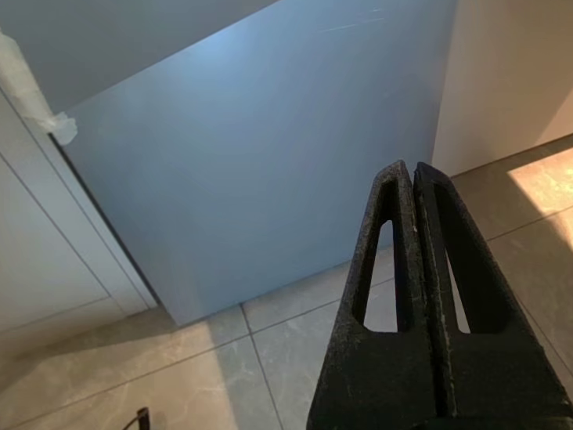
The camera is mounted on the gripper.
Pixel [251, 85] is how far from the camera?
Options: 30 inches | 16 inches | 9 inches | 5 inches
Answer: 30 inches
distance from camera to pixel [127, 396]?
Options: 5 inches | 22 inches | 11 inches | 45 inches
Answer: 45 inches
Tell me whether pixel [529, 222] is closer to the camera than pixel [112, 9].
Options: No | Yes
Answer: No
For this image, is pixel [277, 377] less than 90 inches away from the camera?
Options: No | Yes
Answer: Yes
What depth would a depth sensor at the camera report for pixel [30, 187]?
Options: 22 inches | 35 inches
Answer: 35 inches
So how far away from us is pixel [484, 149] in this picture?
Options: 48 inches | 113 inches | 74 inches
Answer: 48 inches
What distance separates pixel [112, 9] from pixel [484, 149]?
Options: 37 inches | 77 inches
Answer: 37 inches
